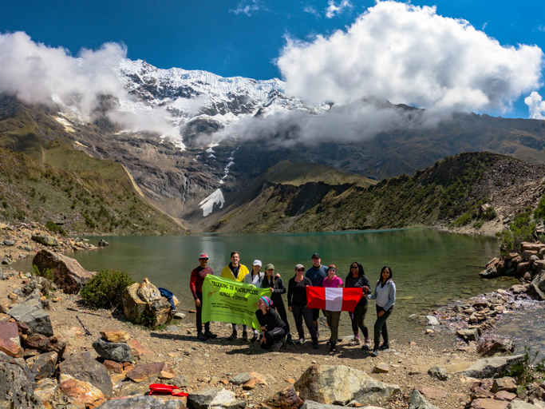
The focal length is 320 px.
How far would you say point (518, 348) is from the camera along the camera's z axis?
10.1 meters

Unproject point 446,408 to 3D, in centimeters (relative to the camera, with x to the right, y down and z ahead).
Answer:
(342, 401, 621)

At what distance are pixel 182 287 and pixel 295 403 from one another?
18349 millimetres

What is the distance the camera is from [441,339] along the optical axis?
38.5 ft

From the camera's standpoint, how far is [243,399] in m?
6.78

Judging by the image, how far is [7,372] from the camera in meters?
4.34

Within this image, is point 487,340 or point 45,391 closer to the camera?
point 45,391

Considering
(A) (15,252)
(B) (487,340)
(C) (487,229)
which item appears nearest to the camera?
(B) (487,340)

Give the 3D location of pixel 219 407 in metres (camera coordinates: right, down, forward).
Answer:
(-0.99, 3.82, 6.05)

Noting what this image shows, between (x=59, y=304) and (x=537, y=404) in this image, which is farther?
(x=59, y=304)

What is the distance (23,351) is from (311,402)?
571 centimetres

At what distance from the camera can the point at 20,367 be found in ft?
15.4

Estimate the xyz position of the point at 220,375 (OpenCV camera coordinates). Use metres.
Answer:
(-1.29, 4.27, 8.02)

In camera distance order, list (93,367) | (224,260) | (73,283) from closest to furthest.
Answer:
1. (93,367)
2. (73,283)
3. (224,260)

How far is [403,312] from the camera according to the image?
1552cm

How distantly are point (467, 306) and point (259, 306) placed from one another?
11112 mm

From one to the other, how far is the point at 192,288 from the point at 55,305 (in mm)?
6115

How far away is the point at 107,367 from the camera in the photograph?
7.76m

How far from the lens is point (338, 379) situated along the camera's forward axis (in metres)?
6.56

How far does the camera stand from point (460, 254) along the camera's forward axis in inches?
1400

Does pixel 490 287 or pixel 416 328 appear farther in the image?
pixel 490 287

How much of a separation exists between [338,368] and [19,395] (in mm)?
5479

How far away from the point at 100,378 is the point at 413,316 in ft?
42.9
